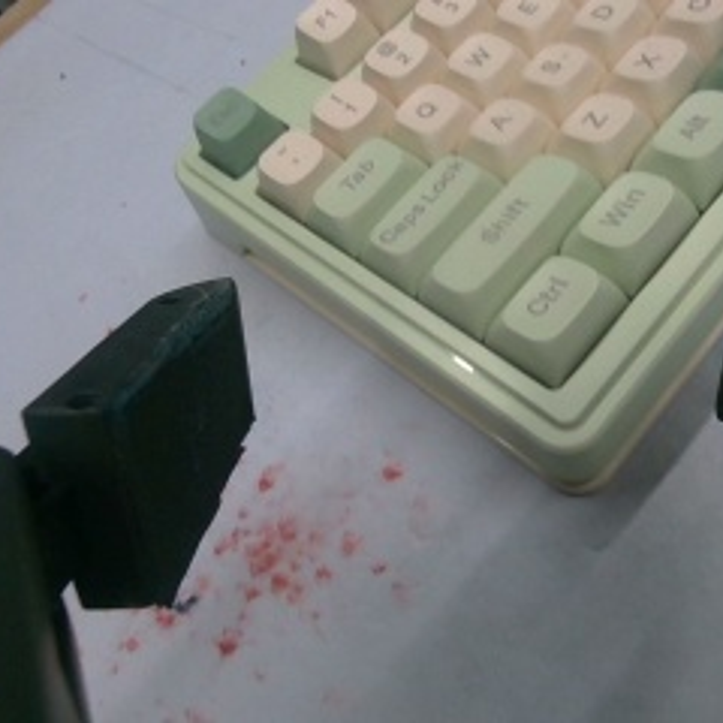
(1) Looking at this photo, what's the depth of the Ctrl key located at (564, 308)?
Solution: 4.6 inches.
(2) the Ctrl key located at (564, 308) how wide
Solution: 0.9 inches.
